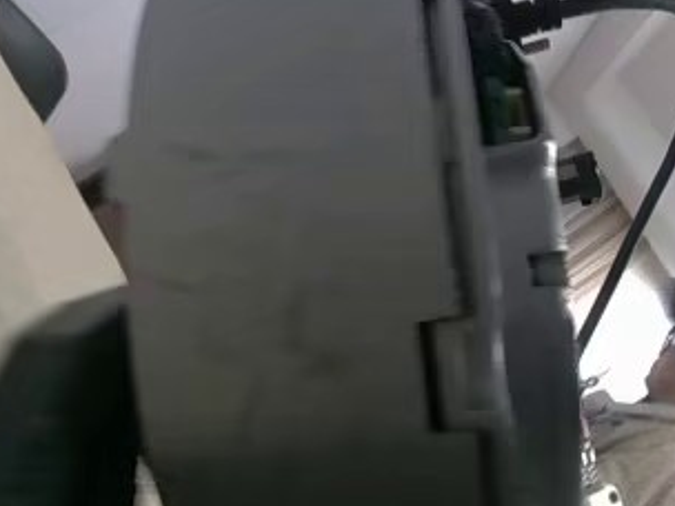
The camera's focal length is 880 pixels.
* **pixel <156, 271> depth from viewpoint:** 7.9 cm
* **pixel <147, 449>/pixel <556, 498> closer to camera:** pixel <147, 449>
* **est. distance pixel <383, 185> to pixel <291, 373>:** 1.9 cm
* **camera depth of pixel <291, 373>:** 7.6 cm
* **range to pixel <383, 185>:** 7.8 cm
* **pixel <422, 156> distance from lens:** 7.9 cm
